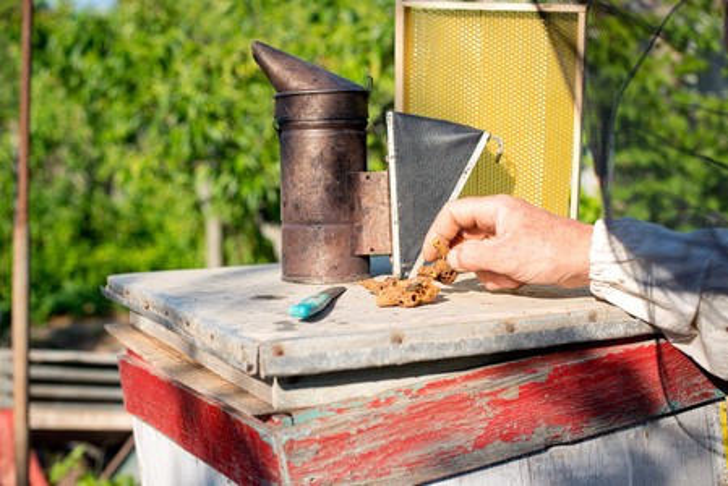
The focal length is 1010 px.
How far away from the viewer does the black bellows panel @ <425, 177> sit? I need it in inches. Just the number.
38.2
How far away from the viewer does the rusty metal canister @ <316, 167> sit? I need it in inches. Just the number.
38.5
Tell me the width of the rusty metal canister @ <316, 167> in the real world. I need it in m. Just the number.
0.083
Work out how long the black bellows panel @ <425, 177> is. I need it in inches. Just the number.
6.1
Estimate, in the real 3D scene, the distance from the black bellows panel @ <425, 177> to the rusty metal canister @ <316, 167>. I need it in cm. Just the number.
10.5
